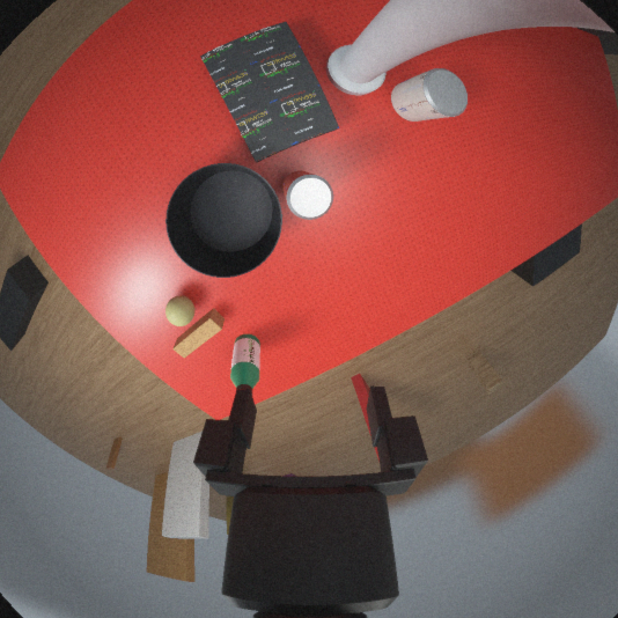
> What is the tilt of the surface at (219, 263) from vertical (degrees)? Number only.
9
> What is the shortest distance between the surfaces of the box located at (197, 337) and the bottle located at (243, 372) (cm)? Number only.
5
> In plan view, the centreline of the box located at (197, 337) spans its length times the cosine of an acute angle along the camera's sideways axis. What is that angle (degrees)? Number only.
34
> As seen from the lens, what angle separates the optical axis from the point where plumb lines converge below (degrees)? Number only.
33
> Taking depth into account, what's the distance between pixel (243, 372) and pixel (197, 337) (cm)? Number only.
12
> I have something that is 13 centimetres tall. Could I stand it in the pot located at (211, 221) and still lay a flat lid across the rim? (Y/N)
N
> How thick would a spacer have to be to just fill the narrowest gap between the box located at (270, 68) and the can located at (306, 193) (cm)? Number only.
4
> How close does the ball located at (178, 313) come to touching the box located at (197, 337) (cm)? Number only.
2
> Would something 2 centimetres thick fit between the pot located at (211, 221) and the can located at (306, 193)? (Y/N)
N
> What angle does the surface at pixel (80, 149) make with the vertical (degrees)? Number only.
90
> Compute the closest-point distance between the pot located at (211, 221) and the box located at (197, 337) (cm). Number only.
11
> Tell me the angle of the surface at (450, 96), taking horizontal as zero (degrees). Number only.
0
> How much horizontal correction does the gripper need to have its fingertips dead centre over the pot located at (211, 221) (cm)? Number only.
10
